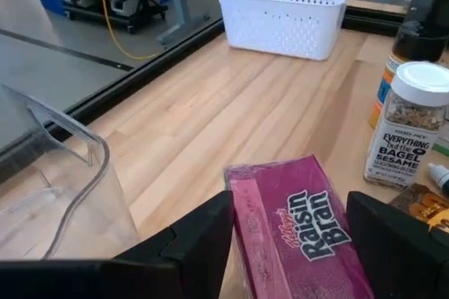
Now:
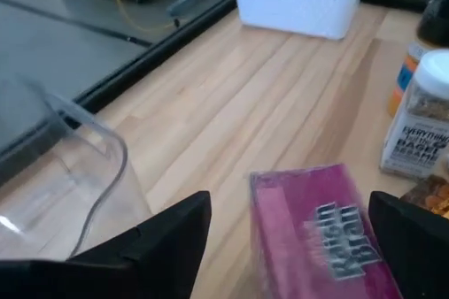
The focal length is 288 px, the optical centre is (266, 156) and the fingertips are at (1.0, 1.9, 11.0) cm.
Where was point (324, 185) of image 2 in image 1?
[296, 175]
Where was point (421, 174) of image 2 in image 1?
[405, 182]
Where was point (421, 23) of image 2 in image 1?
[396, 41]
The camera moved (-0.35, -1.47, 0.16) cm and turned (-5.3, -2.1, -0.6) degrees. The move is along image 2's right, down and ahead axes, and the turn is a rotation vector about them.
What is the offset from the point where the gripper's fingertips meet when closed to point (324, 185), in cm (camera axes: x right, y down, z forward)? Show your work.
In image 1: (296, 175)
Lens distortion: small
With the camera's turn undone = (296, 175) rotated by (5.3, 2.1, 0.6) degrees = (307, 149)
Parallax in y = 149 - 185 = -36 px
Pixels from centre = 149 - 156 = -7 px
Depth = (focal length · move down - pixels from centre · move ahead) / parallax = (288 · (-1.47) - (-7) · 0.16) / (-36) = (-423.36 - (-1.12)) / (-36) = -422.24 / (-36) = 11.7 cm
Right of the camera = (x - centre x) · depth / focal length = (324 - 266) · 11.7 / 288 = 2.4 cm
Down from the camera = (y - centre y) · depth / focal length = (185 - 156) · 11.7 / 288 = 1.2 cm
From the fingertips = (right, down, depth) - fingertips = (2.4, 1.2, 11.7) - (1.0, 1.9, 11.0) = (1.4, -0.7, 0.7) cm
Would closing now pinch that exact spot? maybe
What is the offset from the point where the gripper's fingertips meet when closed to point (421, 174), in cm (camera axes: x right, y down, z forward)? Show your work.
In image 1: (405, 182)
Lens distortion: small
With the camera's turn undone = (405, 182) rotated by (5.3, 2.1, 0.6) degrees = (417, 157)
Parallax in y = 157 - 174 = -17 px
Pixels from centre = 157 - 156 = 1 px
Depth = (focal length · move down - pixels from centre · move ahead) / parallax = (288 · (-1.47) - 1 · 0.16) / (-17) = (-423.36 - 0.16) / (-17) = -423.52 / (-17) = 24.9 cm
Right of the camera ≈ 13.6 cm
Down from the camera ≈ 1.6 cm
From the fingertips = (right, down, depth) - fingertips = (13.6, 1.6, 24.9) - (1.0, 1.9, 11.0) = (12.6, -0.3, 13.9) cm
Would closing now pinch that exact spot? no
